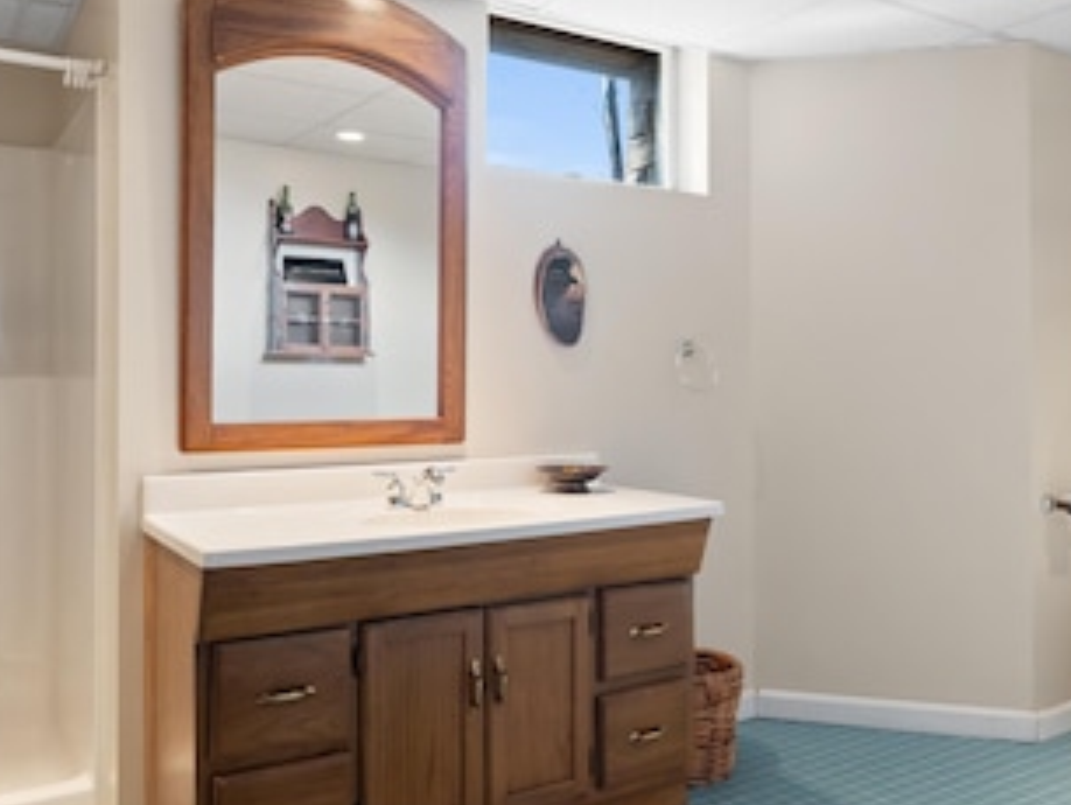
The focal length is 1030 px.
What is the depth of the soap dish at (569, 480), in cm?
297.6
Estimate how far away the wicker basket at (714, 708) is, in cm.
298.0
